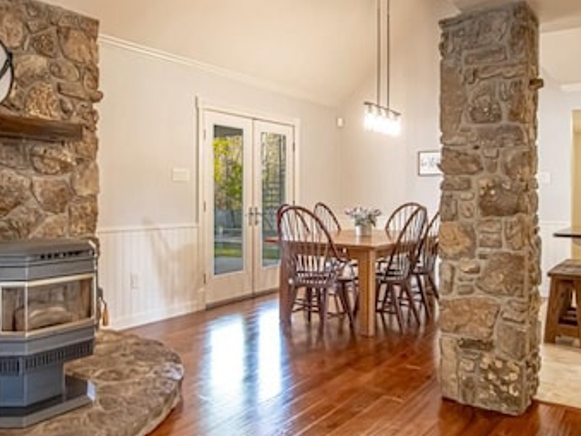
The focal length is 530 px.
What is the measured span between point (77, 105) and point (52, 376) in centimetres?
208

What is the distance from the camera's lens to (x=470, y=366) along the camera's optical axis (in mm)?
2993

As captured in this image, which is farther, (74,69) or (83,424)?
(74,69)

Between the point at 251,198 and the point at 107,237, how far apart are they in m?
1.89

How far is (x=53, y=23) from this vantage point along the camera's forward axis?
12.0 ft

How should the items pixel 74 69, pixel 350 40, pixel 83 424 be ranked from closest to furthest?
pixel 83 424
pixel 74 69
pixel 350 40

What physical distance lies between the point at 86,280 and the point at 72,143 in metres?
1.56

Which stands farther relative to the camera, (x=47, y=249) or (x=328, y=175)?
(x=328, y=175)

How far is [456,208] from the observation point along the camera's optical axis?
3.05m

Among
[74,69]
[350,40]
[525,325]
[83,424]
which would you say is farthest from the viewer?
[350,40]

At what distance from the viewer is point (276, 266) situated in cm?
634

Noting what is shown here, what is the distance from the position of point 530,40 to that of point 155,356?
2877mm

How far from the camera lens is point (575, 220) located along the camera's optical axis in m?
7.69

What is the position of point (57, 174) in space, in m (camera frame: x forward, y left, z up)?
(3.67, 1.62, 0.31)

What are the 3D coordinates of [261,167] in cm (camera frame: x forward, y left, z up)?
(600, 33, 58)

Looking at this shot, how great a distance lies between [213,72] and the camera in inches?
210

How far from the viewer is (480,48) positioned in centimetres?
294

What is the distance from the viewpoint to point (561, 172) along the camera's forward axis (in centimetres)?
590

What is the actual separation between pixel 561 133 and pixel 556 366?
3.21 m

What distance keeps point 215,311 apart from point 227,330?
0.76m

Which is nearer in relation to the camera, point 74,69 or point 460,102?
point 460,102

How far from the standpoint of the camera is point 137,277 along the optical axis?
464cm

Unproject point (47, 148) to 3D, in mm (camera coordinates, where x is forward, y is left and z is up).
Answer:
(3600, 1662, 477)
